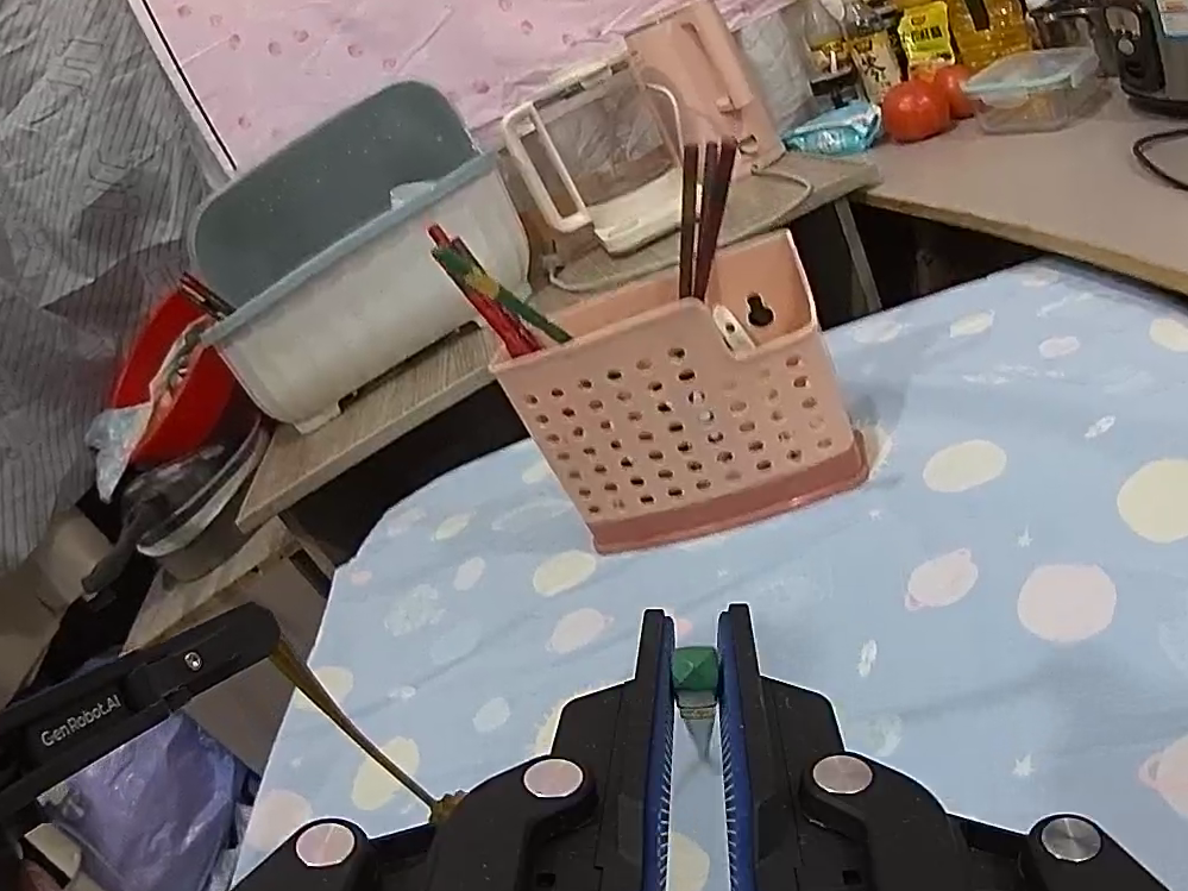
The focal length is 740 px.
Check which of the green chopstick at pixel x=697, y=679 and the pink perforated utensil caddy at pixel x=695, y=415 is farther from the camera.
The pink perforated utensil caddy is farther.

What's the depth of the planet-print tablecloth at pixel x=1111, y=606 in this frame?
I'd estimate 0.289 meters.

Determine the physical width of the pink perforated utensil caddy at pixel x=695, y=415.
Around 0.182 meters across.

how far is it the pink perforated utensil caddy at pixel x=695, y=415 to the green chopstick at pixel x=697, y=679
Somewhere around 0.305 meters.

